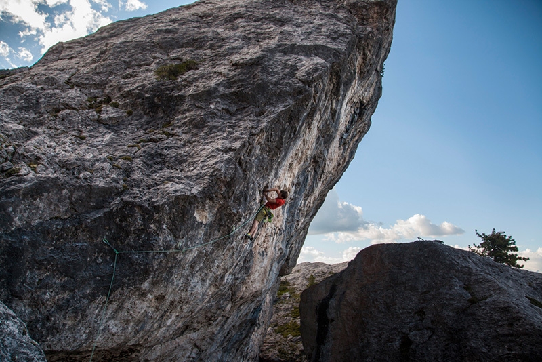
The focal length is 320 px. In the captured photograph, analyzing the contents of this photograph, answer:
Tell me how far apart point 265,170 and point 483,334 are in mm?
10333

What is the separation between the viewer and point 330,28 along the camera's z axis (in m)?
15.4

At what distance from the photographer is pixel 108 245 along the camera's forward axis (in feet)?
26.7

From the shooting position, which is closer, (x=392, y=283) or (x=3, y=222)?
(x=3, y=222)

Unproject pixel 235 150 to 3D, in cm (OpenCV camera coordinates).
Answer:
(-109, -94, 992)

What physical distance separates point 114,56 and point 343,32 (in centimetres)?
1022

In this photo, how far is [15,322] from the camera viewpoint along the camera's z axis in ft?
17.1

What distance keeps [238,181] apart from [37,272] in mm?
5400

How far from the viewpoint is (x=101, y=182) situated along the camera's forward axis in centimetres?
866

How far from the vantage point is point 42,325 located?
723 centimetres

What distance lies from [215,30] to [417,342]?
16.3 metres

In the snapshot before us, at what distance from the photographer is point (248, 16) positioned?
16.1 m

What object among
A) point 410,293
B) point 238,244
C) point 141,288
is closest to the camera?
point 141,288

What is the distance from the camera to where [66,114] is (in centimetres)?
1048

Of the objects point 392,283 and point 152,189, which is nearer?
point 152,189

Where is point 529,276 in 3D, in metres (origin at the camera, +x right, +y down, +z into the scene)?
(13.51, 4.97, 16.95)

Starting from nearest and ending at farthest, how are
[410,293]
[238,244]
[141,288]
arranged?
[141,288] < [238,244] < [410,293]

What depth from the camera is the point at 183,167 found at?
9.72 metres

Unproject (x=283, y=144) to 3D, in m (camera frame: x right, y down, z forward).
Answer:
(0.45, -1.31, 11.54)

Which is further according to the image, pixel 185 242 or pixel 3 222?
pixel 185 242

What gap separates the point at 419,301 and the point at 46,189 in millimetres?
14887

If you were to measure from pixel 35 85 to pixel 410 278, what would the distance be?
688 inches

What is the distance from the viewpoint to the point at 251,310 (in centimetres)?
1638
